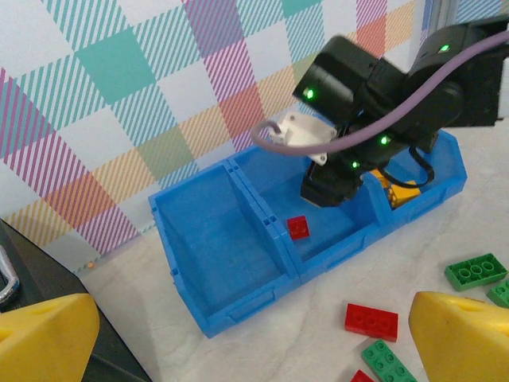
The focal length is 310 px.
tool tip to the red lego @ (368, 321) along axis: 223mm
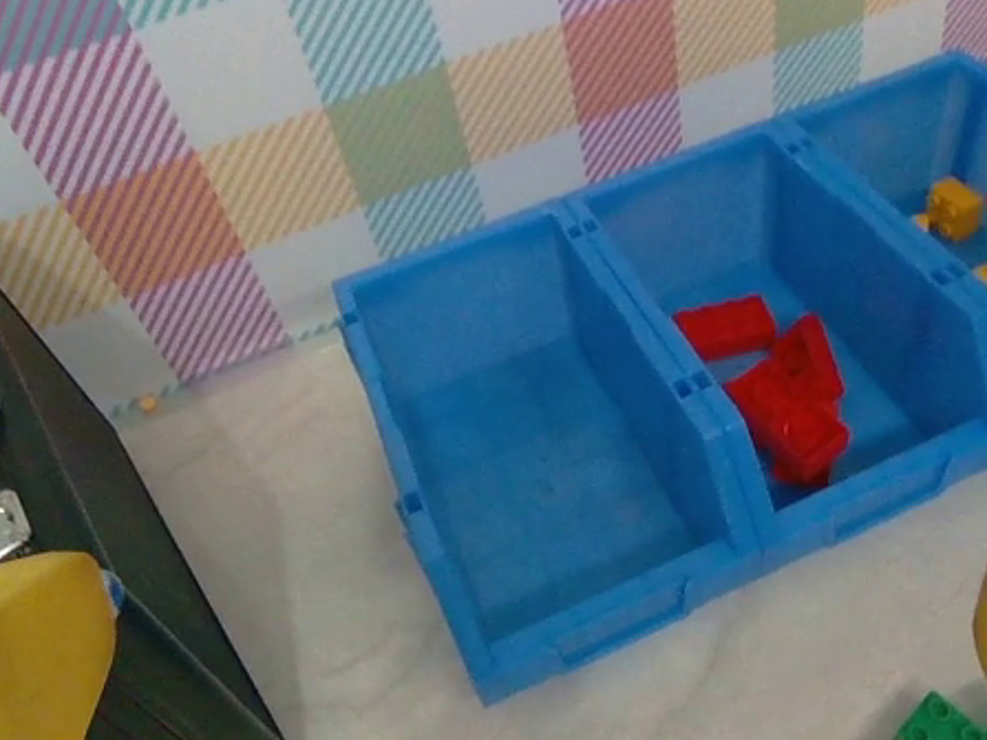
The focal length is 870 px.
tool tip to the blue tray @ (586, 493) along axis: 340mm
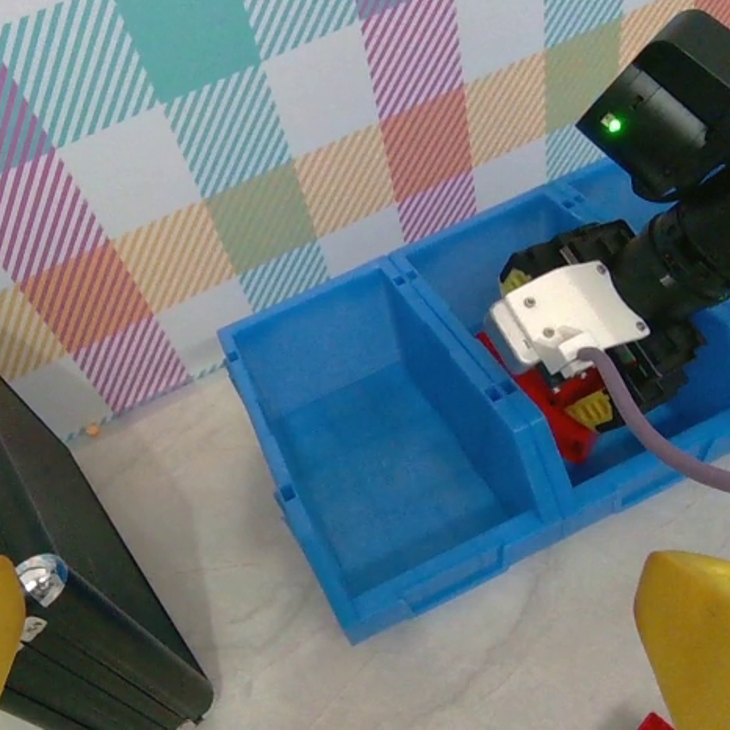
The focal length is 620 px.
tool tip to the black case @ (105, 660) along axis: 136mm
